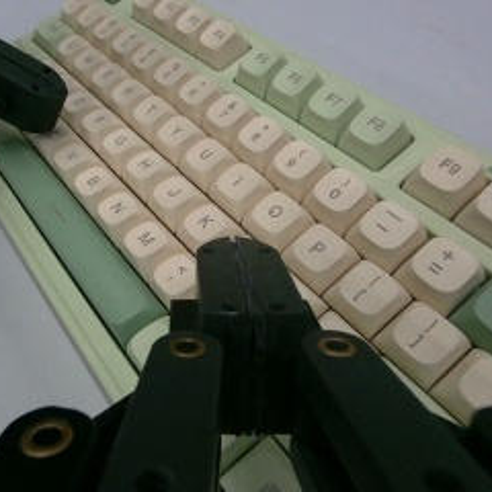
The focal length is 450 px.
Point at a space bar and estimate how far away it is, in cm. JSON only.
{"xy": [126, 306], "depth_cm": 14.2}
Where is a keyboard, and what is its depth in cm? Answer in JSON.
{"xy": [449, 244], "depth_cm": 12.4}
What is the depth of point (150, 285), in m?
0.15
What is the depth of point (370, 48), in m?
0.23
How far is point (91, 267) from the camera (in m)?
0.15
